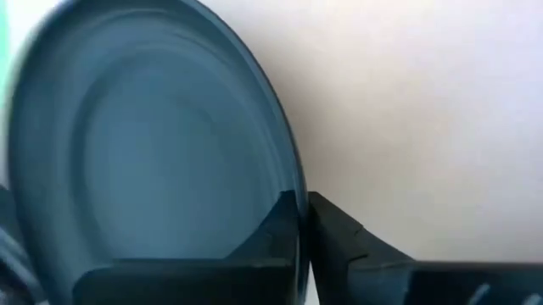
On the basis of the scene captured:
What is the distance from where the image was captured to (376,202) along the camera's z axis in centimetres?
12.9

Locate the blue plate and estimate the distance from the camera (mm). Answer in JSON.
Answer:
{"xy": [145, 161], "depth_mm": 151}

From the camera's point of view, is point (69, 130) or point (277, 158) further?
point (69, 130)

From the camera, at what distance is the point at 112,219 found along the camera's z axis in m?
0.165

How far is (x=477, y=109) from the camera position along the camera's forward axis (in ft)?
0.361

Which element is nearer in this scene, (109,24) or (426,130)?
(426,130)

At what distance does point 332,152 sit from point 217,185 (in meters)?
0.058

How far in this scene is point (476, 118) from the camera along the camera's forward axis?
111 millimetres

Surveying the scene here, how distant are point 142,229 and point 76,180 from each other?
5.8 centimetres

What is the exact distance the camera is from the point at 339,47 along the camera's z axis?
12.2cm

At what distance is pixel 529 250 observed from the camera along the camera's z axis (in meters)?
0.113

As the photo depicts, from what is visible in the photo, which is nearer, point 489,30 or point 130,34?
point 489,30

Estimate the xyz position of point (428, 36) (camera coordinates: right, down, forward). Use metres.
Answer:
(0.063, -0.048, 0.111)

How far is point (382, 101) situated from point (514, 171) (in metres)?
0.059

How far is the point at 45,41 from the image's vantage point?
15.9 centimetres

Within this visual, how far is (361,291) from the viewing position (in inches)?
2.09

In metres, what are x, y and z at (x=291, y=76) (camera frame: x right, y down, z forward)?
(0.008, -0.037, 0.130)

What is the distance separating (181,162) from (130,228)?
56 mm
